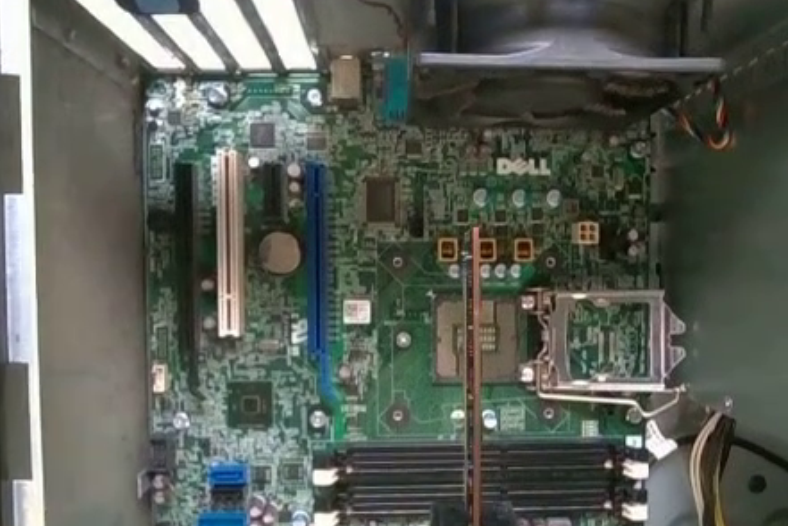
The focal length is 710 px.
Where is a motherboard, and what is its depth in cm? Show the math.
Location: (311, 219)
Edge pixels: (149, 325), (660, 325)
Apparent size = 660 − 149 = 511 px
Physical size ≈ 24.3 cm
Distance from the camera = focal length × physical size ÷ apparent size = 710 × 24.3 ÷ 511 = 33.8 cm
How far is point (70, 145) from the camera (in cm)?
26.7
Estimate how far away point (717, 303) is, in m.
0.297
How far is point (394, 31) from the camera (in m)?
0.274
